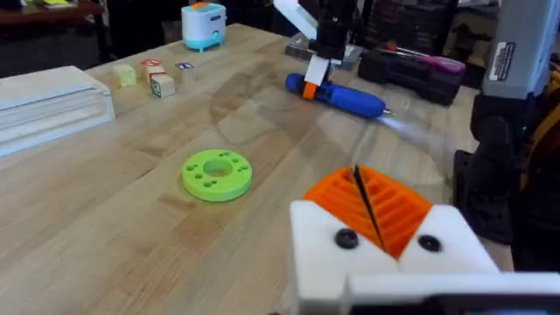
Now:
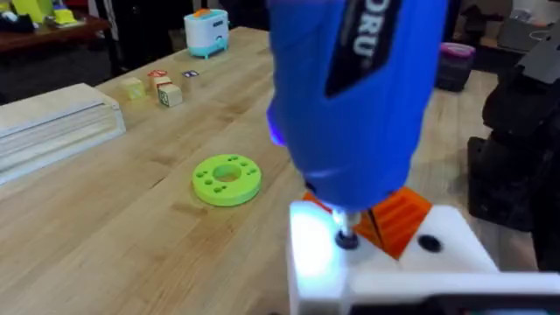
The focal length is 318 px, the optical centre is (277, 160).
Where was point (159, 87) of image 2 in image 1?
[152, 77]
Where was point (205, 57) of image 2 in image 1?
[200, 50]
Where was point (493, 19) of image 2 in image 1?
[481, 39]
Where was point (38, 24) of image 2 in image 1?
[26, 2]
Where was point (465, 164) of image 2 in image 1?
[450, 176]
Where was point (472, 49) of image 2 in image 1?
[462, 65]
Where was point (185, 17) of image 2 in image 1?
[183, 9]
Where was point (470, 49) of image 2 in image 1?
[460, 65]
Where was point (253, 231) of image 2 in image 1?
[241, 228]
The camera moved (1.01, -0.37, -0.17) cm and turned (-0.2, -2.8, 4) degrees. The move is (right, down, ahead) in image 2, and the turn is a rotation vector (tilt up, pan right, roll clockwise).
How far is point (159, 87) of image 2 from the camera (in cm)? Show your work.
Match in image 1: (152, 77)
Lens distortion: small
Without the rotation = (152, 77) rotated by (0.2, 2.8, -4) degrees = (164, 86)
Disparity in x = 164 - 159 = 5 px, too small to triangulate
Depth ≈ 58.8 cm
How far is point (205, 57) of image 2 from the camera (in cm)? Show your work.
Match in image 1: (200, 50)
Lens distortion: small
Without the rotation = (200, 50) rotated by (0.2, 2.8, -4) degrees = (209, 55)
Disparity in x = 209 - 205 = 4 px, too small to triangulate
Depth ≈ 80.7 cm
